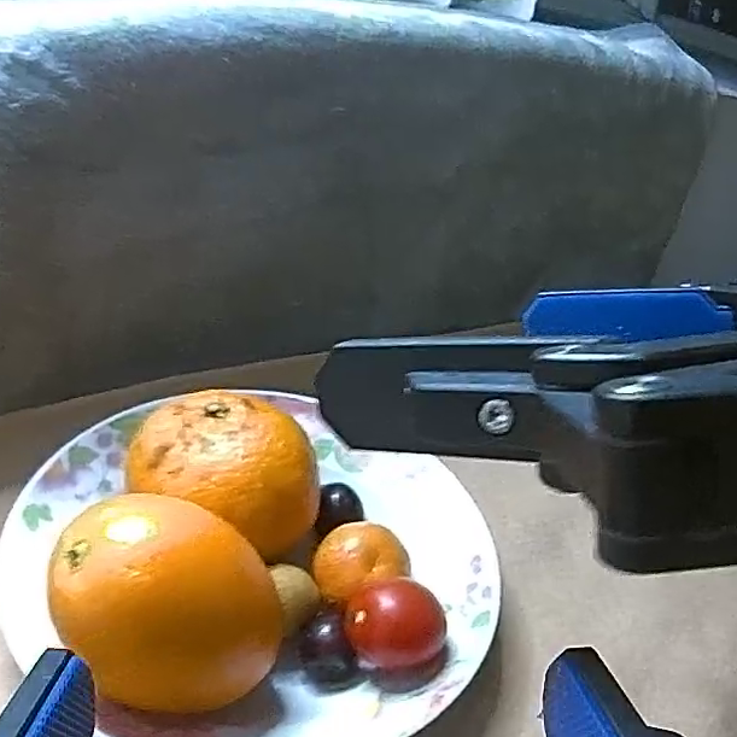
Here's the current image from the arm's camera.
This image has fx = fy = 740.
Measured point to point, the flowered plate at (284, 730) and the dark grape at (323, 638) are 0.04 meters apart.
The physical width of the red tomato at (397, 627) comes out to 0.03 meters.
